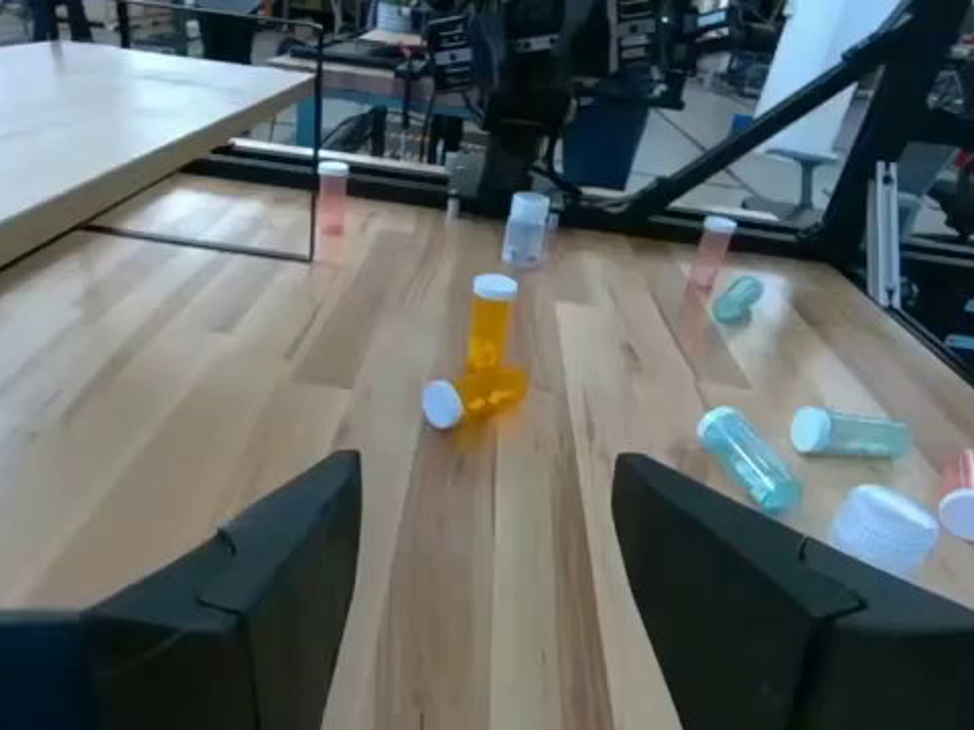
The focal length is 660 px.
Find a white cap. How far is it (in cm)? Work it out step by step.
Pixel: (970, 509)
Opposite edges: (971, 489), (971, 540)
Apparent size = 540 - 489 = 51 px
Physical size ≈ 2.7 cm
Depth = focal length · physical size / apparent size = 660 · 2.7 / 51 = 34.9 cm
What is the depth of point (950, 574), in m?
0.319
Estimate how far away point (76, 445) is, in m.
0.327
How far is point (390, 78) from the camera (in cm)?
166.9
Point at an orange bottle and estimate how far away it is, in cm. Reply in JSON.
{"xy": [461, 402], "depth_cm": 37.1}
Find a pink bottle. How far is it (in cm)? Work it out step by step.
Pixel: (717, 226)
Opposite edges: (703, 286), (722, 217)
Apparent size = √((722 - 703)² + (286 - 217)²) = 72 px
Physical size ≈ 6.4 cm
Depth = focal length · physical size / apparent size = 660 · 6.4 / 72 = 58.7 cm
